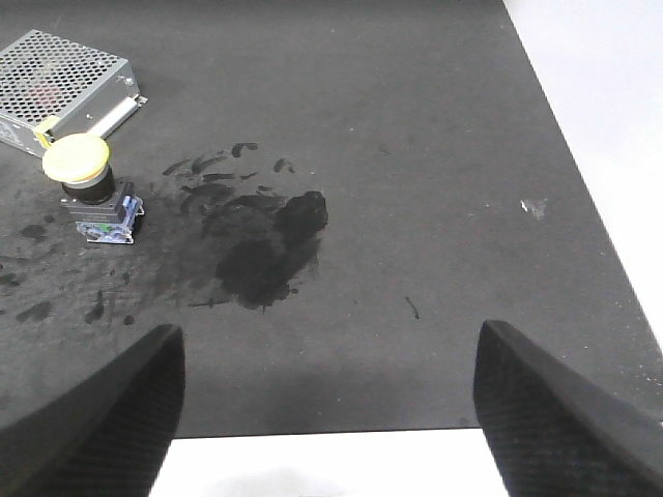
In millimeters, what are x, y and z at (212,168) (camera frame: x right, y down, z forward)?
(-95, -52, 410)

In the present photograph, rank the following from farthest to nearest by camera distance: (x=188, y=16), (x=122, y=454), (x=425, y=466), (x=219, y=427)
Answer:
(x=188, y=16)
(x=219, y=427)
(x=425, y=466)
(x=122, y=454)

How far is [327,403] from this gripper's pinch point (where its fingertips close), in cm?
19.2

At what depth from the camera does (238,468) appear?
0.257m

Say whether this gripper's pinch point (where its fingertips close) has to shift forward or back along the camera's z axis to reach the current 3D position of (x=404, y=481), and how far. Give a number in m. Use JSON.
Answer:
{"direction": "forward", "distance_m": 0.132}

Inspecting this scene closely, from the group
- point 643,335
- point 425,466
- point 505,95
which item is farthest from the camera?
point 505,95

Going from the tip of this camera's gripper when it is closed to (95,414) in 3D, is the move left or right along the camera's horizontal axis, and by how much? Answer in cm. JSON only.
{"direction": "left", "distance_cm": 3.6}

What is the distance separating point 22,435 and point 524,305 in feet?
1.021

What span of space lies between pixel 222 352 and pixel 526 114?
320 millimetres

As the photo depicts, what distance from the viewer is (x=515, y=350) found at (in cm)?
10.1

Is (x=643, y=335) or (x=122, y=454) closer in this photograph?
(x=122, y=454)

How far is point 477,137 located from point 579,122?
0.077 meters

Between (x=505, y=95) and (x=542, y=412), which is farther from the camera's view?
(x=505, y=95)

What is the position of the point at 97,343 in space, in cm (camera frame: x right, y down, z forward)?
(-14.6, 6.9, 32.2)

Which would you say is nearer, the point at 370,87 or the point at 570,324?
the point at 570,324

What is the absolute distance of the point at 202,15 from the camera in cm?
54.4

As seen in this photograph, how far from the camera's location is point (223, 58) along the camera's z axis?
0.497 meters

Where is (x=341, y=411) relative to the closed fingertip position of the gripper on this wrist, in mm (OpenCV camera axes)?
(6, 73, 176)

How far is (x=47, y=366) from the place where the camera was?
314mm

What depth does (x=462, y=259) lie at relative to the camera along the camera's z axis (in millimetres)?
356

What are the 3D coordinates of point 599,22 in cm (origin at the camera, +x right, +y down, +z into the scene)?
(19.4, -15.3, 37.6)

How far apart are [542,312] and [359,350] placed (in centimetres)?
12.0

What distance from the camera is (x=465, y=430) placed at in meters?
0.267

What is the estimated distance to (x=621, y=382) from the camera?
0.304m

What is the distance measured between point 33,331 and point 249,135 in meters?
0.216

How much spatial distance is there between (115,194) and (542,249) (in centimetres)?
29.4

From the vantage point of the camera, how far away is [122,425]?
0.283 feet
